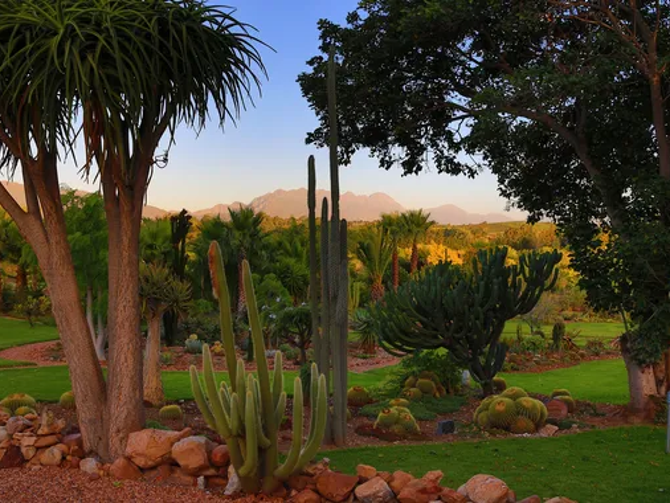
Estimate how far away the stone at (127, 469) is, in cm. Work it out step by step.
Endpoints: (108, 471), (141, 471)
True size ~ 30.7 cm
Apparent size = 141 - 108 = 33 px
Focal length ~ 720 px
Depth = focal length * true size / apparent size = 720 * 30.7 / 33 = 669.8 cm
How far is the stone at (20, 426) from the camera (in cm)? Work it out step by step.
Endpoints: (5, 424), (31, 424)
True size ~ 26.4 cm
Apparent size = 31 - 5 = 26 px
Depth = focal length * true size / apparent size = 720 * 26.4 / 26 = 731.1 cm
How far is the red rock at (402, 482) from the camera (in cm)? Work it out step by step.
Endpoints: (411, 474), (393, 492)
True size ~ 20.3 cm
Apparent size = sqrt((411 - 393)**2 + (492 - 474)**2) = 25 px
Depth = focal length * true size / apparent size = 720 * 20.3 / 25 = 584.6 cm
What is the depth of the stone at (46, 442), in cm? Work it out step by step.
Endpoints: (33, 444), (59, 441)
True size ~ 26.3 cm
Apparent size = sqrt((59 - 33)**2 + (444 - 441)**2) = 26 px
Depth = focal length * true size / apparent size = 720 * 26.3 / 26 = 728.3 cm
